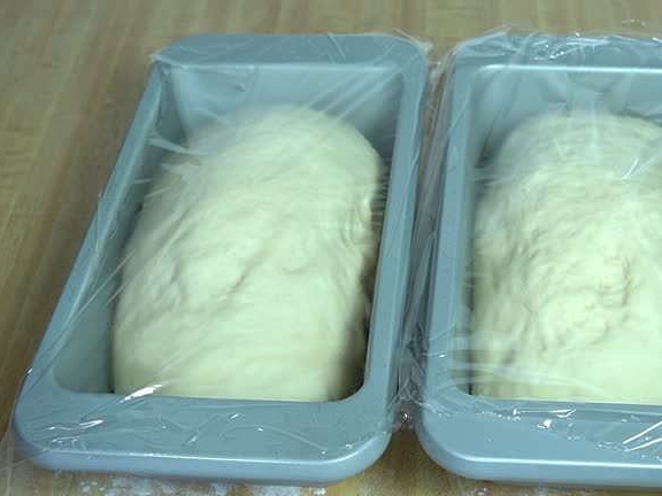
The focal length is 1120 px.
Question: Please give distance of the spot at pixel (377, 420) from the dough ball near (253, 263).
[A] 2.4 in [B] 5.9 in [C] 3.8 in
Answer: [C] 3.8 in

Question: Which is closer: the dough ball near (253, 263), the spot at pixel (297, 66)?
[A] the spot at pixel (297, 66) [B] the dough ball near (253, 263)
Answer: [B] the dough ball near (253, 263)

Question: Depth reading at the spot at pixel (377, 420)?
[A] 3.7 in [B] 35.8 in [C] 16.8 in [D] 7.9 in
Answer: [C] 16.8 in

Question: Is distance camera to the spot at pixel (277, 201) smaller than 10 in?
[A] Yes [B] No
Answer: [B] No

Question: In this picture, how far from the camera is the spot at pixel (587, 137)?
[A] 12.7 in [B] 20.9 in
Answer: [B] 20.9 in

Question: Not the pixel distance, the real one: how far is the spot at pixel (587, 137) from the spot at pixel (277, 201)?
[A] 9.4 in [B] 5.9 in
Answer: [B] 5.9 in

